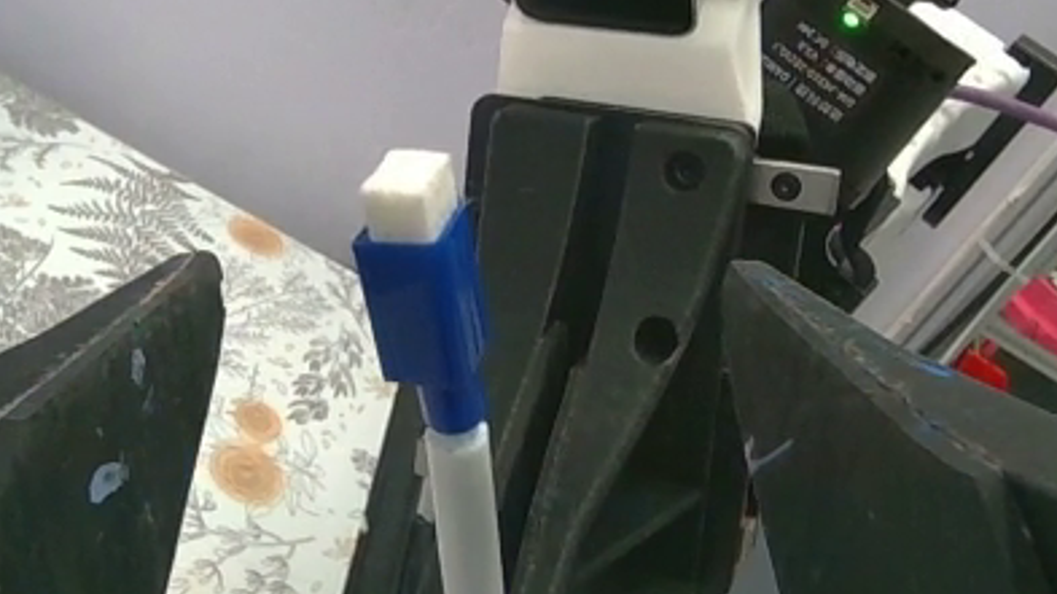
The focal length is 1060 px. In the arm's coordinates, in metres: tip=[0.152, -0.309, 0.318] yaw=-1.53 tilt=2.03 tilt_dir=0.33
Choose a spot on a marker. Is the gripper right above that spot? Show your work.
Marker: pixel (412, 251)
Spot straight below the gripper: below the picture
Gap right in the picture: about -0.012 m
Gap up in the picture: about -0.018 m, ignoring height (the point only appears above the landing spot because of the viewpoint)
Picture right, in the arm's axes = (cos(yaw), sin(yaw)) = (cos(-1.53), sin(-1.53)) = (0.041, -0.999)
Picture up, in the arm's axes = (-sin(yaw), cos(yaw)) = (0.999, 0.041)
Move = gap right * picture right + gap up * picture up = -0.012 * (0.041, -0.999) + (-0.018) * (0.999, 0.041) = (-0.018, 0.011) m
Goal = tip + move = (0.152, -0.309) + (-0.018, 0.011) = (0.134, -0.298) m
Distance to move = sqrt((-0.018)^2 + 0.011^2) = 0.021 m
Lined up (within 0.02 m)? 0.021 >= 0.02, so no
